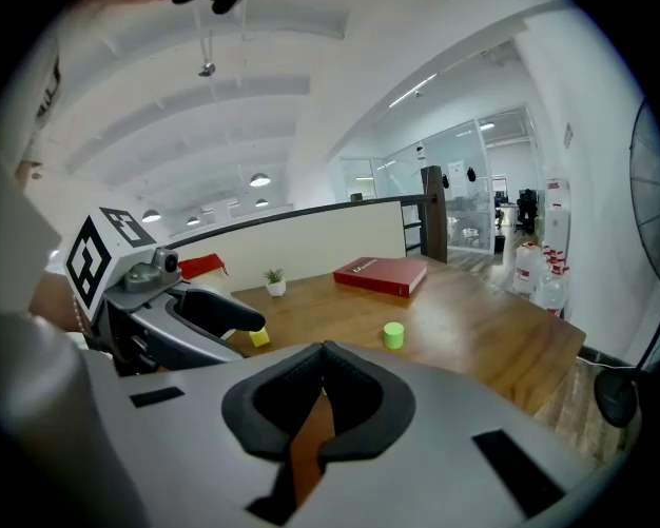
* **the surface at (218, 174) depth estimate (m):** 3.77
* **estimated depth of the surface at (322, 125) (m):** 2.32
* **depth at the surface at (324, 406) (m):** 0.16
